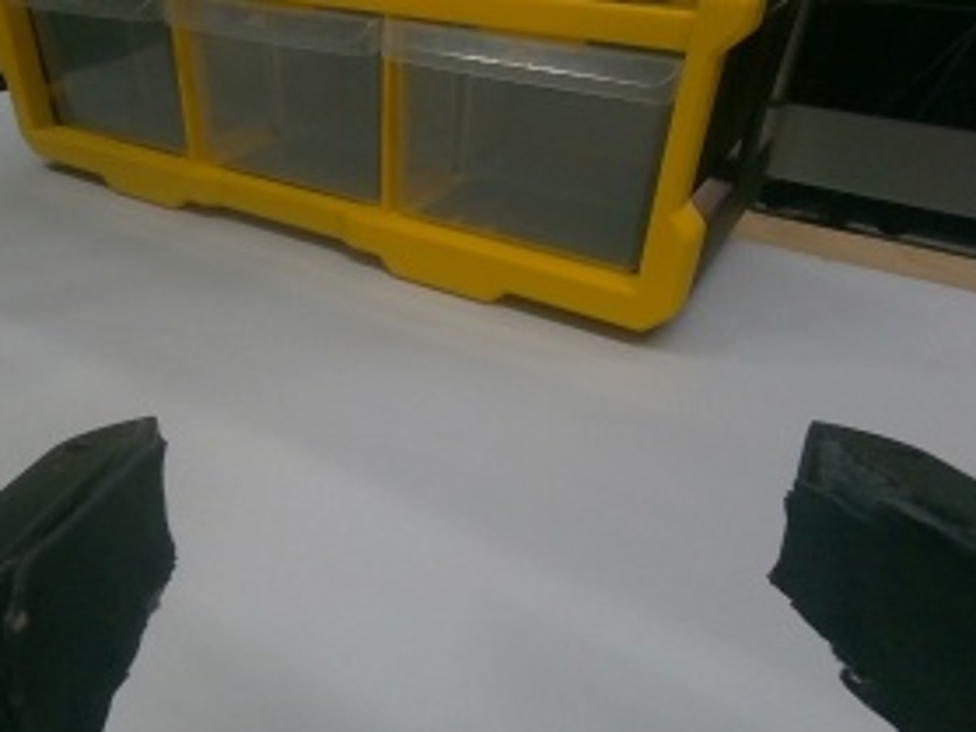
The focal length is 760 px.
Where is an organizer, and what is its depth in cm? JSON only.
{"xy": [519, 141], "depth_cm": 29.6}
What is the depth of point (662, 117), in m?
0.259
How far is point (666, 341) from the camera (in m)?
0.308
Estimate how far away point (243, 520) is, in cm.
22.4
